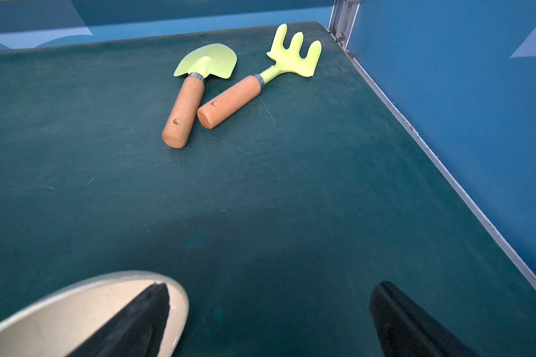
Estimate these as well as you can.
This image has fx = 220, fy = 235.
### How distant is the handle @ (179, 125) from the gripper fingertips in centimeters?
19.5 cm

